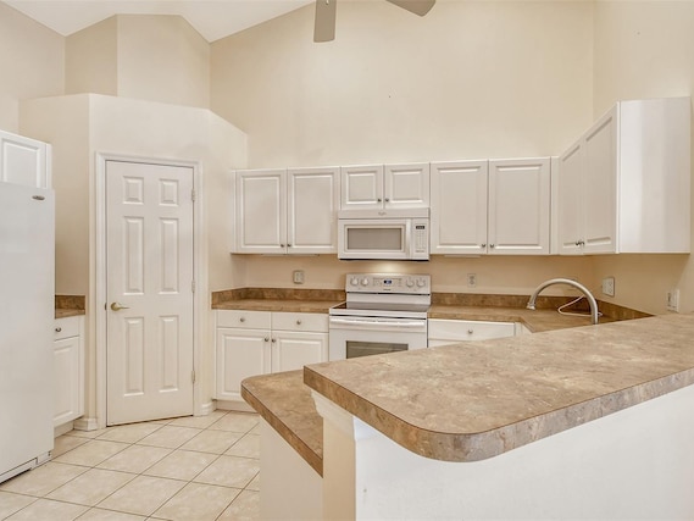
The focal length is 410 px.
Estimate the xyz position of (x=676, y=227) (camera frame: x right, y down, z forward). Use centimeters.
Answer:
(151, -15, 186)

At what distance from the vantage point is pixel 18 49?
3143 mm

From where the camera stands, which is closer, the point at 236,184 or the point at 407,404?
the point at 407,404

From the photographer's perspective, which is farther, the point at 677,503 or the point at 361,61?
the point at 361,61

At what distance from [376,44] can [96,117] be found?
7.89 feet

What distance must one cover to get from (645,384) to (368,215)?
2719mm

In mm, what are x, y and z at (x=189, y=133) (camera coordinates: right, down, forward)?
(-1275, -1029, 3320)

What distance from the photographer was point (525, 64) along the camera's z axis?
11.2 feet

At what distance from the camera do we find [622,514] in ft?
2.97

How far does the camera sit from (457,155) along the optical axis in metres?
3.54

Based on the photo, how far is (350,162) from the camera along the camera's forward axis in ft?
12.3

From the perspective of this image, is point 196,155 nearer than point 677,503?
No

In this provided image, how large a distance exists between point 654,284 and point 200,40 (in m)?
4.19

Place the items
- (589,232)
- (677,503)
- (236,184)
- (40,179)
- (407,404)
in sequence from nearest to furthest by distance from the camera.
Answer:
(407,404), (677,503), (589,232), (40,179), (236,184)

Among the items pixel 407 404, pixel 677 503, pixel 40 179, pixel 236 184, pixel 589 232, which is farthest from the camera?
pixel 236 184

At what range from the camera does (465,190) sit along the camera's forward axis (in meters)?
3.23

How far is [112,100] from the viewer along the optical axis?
308 centimetres

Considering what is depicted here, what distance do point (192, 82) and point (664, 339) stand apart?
404cm

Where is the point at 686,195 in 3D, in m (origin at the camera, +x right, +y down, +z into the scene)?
(1.54, -0.29, 1.85)

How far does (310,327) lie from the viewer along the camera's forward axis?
3.31 m

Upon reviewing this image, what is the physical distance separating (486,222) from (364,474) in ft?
9.39

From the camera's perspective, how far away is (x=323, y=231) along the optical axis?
11.5 feet

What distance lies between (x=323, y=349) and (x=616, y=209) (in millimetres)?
2209
